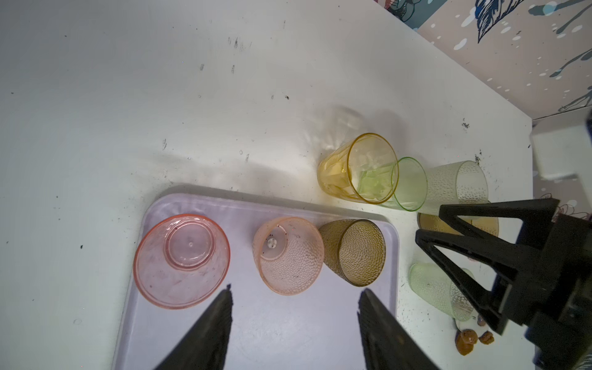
If the gripper slid straight sideways into the amber tumbler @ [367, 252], which side of the amber tumbler, as the camera sees it, would not take the hit, left or right?
1: left
2: right
2
Reading the camera's view from left to right, is the gripper reached after the amber tumbler?
1: yes
2: no
2
